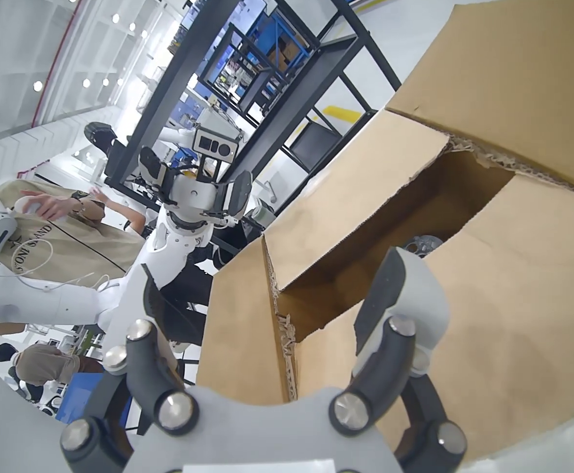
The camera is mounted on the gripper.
(1) How far back from the lens is the spot at (121, 381)?
Solution: 6.8 cm
(2) How far off is the spot at (422, 344) from whoever took this picture?
Solution: 7.7 cm
(3) distance camera the spot at (194, 65)
Solution: 71.1 cm
